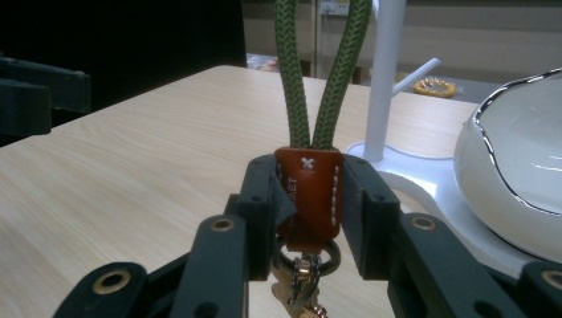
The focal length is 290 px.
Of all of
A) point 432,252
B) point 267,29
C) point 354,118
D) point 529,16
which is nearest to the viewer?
point 432,252

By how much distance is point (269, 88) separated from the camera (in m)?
0.540

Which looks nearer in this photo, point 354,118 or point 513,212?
point 513,212

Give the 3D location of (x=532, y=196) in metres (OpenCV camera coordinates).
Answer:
(0.188, 0.028, 0.214)

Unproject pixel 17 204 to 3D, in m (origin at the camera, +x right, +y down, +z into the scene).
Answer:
(-0.268, 0.047, 0.293)

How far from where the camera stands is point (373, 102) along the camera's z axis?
10.73 inches

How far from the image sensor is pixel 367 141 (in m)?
0.295

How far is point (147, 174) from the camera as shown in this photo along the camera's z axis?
0.326m

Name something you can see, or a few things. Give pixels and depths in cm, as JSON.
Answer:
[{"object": "key strap", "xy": [308, 192], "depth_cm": 8.5}]

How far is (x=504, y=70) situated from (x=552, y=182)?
4.980 ft

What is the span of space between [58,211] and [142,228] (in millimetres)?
98

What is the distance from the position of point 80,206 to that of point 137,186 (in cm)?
5.4

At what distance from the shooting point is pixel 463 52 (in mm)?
1429

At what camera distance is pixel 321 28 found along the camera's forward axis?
5.852 ft

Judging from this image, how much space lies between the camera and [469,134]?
19.8cm

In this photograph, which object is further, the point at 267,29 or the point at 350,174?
the point at 267,29

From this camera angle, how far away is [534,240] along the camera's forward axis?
16.8 centimetres

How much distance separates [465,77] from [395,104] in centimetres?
133.3
